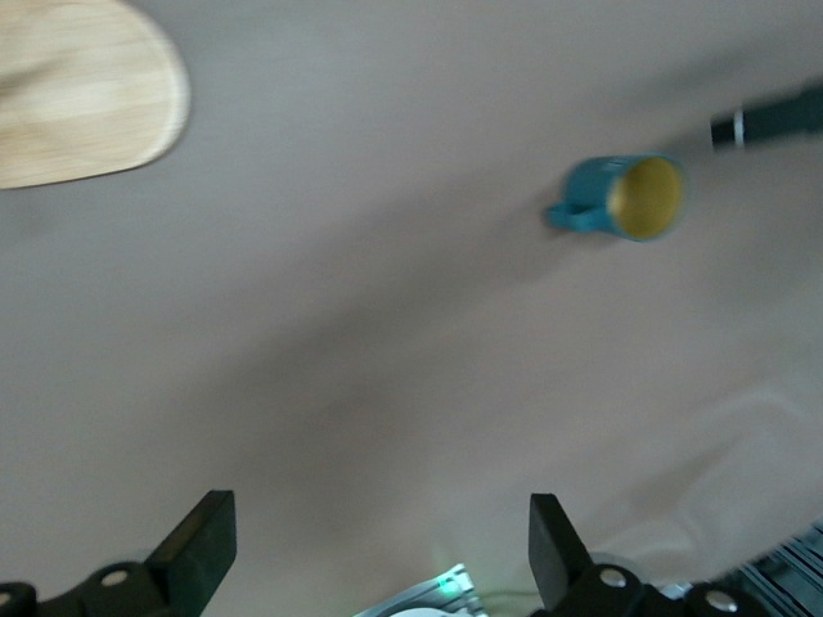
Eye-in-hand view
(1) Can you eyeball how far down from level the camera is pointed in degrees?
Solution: 70
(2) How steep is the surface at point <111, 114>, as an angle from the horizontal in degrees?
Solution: 1
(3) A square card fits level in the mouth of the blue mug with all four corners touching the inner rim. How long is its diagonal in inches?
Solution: 2.8
